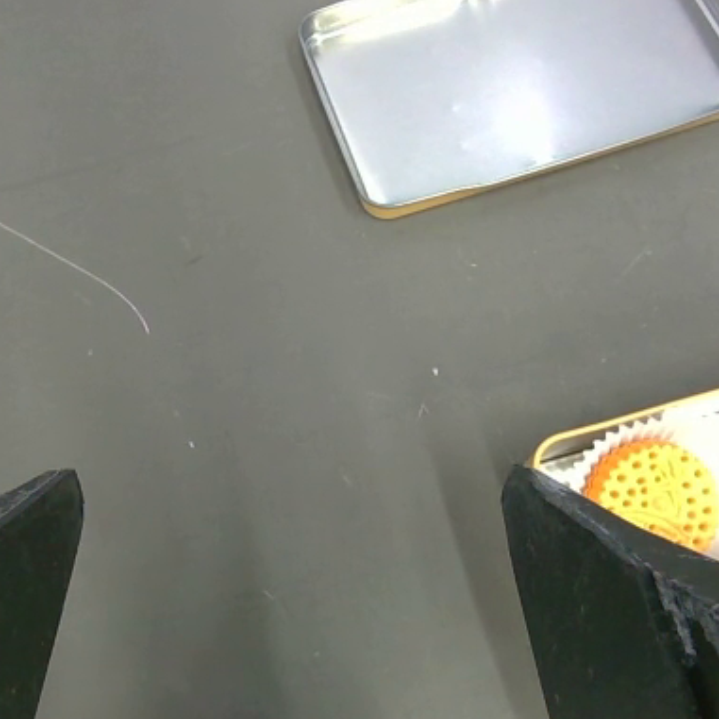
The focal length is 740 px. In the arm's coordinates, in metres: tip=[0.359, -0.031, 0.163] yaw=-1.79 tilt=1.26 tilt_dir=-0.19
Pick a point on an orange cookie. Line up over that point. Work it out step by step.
Orange cookie: at (648, 482)
Where the gripper would land: (334, 586)
Offset right in the image ≈ 0.112 m
Offset up in the image ≈ 0.029 m
Image right, in the arm's axes = (cos(yaw), sin(yaw)) = (cos(-1.79), sin(-1.79)) = (-0.217, -0.976)
Image up, in the arm's axes = (-sin(yaw), cos(yaw)) = (0.976, -0.217)
Move = offset right × image right + offset up × image up = 0.112 × (-0.217, -0.976) + 0.029 × (0.976, -0.217) = (0.004, -0.116) m
Goal = tip + move = (0.359, -0.031) + (0.004, -0.116) = (0.363, -0.147) m
Length of the move = √(0.004² + (-0.116)²) = 0.116 m
Already lined up (within 0.02 m)? 0.116 ≥ 0.02, so no
